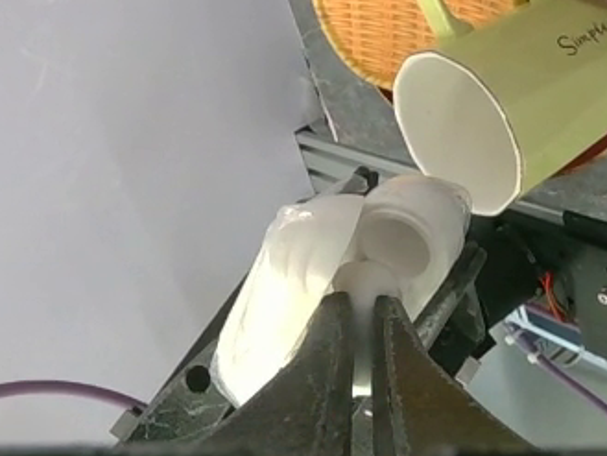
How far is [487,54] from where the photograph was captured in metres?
0.30

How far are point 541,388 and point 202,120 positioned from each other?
0.40 m

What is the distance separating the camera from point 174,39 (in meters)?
0.68

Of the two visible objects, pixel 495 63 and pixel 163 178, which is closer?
pixel 495 63

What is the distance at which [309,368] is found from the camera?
0.329ft

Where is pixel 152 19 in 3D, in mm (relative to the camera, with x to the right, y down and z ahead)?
(-136, -189, 663)

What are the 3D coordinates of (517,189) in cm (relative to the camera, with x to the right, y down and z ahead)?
(9.2, -1.7, 30.3)

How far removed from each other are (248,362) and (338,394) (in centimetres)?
7.0

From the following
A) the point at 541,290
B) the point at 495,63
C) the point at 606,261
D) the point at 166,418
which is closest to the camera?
the point at 166,418

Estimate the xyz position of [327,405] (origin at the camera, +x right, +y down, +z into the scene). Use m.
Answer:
(0.003, 0.021, 0.088)

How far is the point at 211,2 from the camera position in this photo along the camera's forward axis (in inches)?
26.93

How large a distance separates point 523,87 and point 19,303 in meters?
0.53

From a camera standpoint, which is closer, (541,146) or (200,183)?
(541,146)

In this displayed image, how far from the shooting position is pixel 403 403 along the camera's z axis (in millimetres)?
87

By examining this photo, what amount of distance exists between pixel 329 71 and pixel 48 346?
0.36 metres

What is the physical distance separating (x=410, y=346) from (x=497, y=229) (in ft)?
1.36

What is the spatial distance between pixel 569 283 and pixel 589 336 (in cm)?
4.7

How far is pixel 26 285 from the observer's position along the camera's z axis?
2.209 feet

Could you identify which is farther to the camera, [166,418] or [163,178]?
[163,178]

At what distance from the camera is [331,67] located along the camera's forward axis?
0.64 metres

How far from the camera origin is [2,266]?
0.66 metres

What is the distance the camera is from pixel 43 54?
628 mm

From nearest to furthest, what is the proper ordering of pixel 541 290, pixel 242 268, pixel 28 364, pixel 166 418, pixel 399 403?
pixel 399 403 < pixel 166 418 < pixel 541 290 < pixel 28 364 < pixel 242 268
